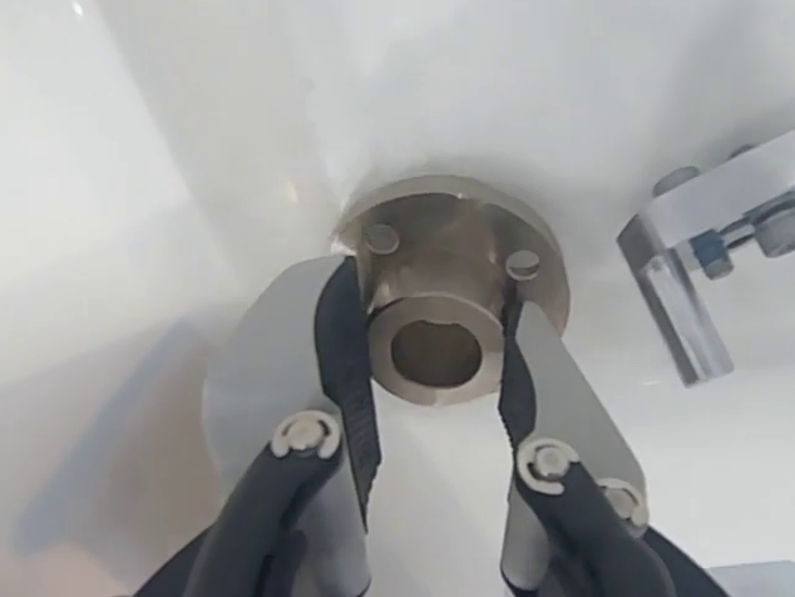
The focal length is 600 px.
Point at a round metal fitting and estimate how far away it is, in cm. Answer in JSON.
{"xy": [444, 246], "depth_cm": 12.9}
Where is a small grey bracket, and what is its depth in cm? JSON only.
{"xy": [768, 195], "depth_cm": 10.9}
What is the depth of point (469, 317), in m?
0.125
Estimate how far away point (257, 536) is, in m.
0.080
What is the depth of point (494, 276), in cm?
12.8
